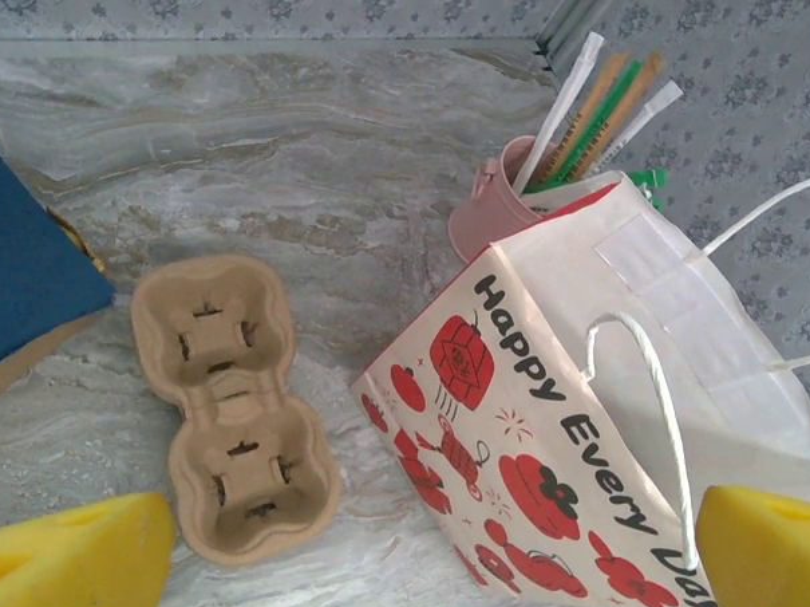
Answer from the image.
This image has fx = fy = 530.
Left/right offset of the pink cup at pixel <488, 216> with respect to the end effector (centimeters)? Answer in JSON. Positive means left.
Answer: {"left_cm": -5.5}
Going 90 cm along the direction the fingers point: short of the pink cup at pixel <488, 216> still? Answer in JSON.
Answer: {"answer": false}
